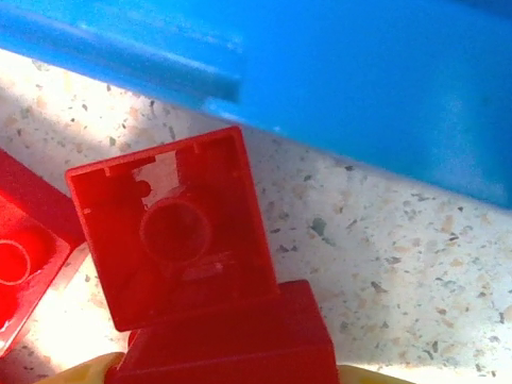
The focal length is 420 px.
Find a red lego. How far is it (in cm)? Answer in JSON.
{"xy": [169, 215], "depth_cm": 7.6}
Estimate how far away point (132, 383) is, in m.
0.07
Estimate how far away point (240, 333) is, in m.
0.07
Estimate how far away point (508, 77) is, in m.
0.04
